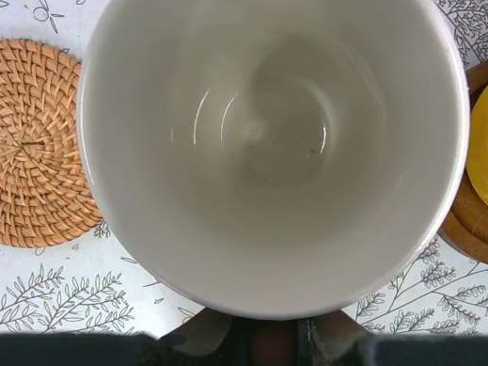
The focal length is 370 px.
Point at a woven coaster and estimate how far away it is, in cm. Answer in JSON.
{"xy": [32, 201], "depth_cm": 18.0}
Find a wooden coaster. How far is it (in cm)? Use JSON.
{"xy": [473, 228], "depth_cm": 18.5}
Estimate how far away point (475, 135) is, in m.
0.165
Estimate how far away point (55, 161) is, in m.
0.177
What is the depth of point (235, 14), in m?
0.098
